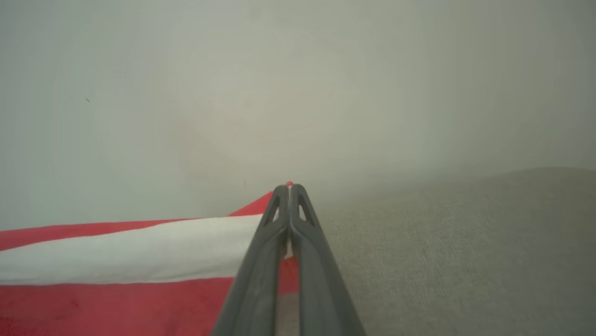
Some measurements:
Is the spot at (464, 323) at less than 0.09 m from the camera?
No.
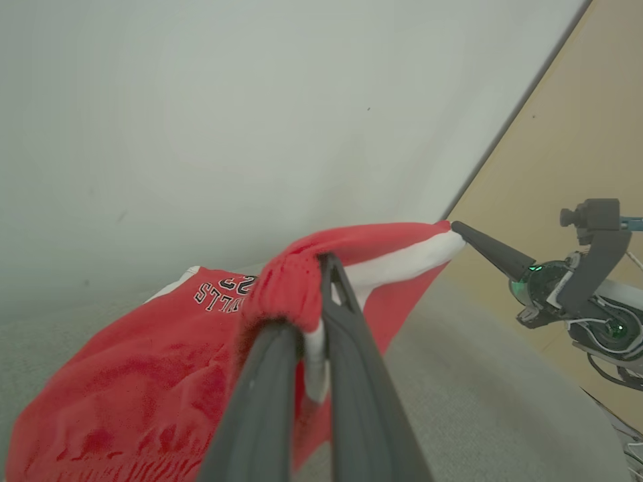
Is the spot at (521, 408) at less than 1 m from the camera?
Yes.
